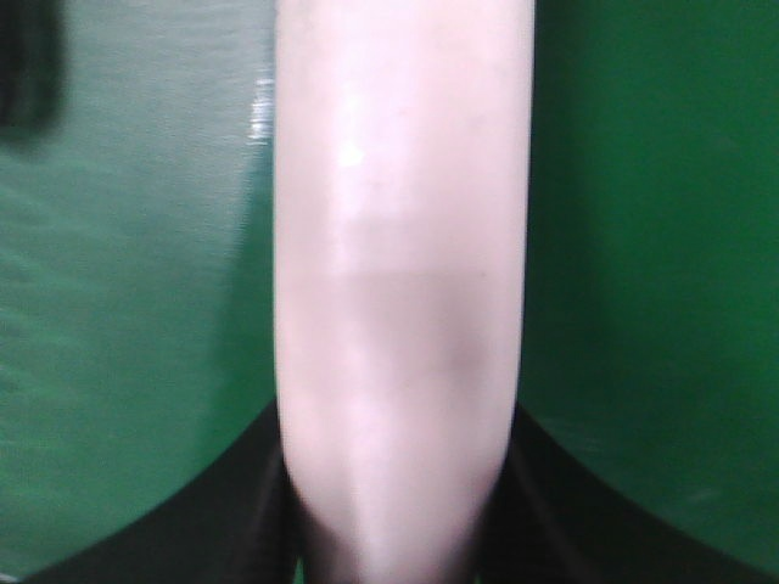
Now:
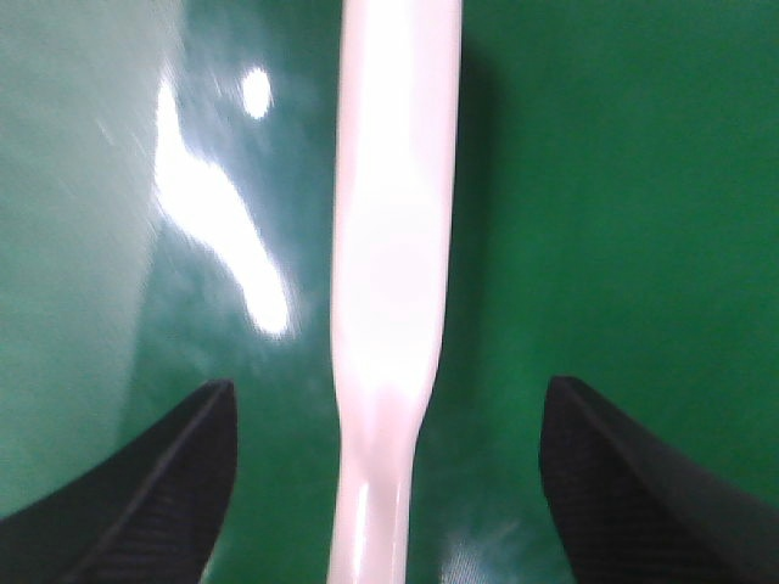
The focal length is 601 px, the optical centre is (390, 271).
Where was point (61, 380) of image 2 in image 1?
[145, 277]
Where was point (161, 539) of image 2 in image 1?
on the gripper
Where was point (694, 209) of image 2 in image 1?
out of view
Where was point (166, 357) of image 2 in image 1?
hidden
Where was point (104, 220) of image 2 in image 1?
[206, 68]
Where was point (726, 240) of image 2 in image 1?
out of view
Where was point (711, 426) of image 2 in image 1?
out of view
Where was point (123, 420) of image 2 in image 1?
[224, 334]
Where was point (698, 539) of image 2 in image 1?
on the gripper
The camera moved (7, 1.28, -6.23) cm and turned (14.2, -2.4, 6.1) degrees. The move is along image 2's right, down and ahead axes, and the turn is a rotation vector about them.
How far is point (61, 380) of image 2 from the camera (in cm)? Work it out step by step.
In image 1: (145, 277)
Lens distortion: small
With the camera's turn undone = (145, 277) rotated by (-14.2, 2.4, -6.1) degrees = (175, 454)
Disparity in x = 175 - 61 = 114 px
Pixels from centre = 175 - 390 = -215 px
Depth = (focal length * move right - pixels from centre * move ahead) / disparity = (601 * 7 - (-215) * (-6.23)) / 114 = (4207 - 1339.45) / 114 = 2867.55 / 114 = 25.2 cm
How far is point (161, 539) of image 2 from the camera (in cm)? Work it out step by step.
In image 1: it moves with the camera, so can't triangulate
Estimated depth: about 8.2 cm
